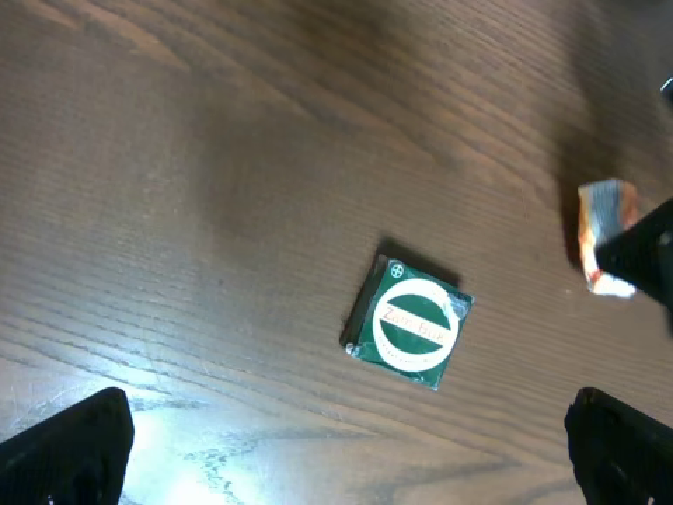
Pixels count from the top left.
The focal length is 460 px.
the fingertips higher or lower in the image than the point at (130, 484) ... higher
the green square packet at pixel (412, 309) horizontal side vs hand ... right
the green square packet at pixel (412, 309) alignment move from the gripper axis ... right: 0.04 metres, down: 0.08 metres
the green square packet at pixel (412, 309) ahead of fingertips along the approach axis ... 0.16 metres
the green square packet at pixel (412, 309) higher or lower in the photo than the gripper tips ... higher
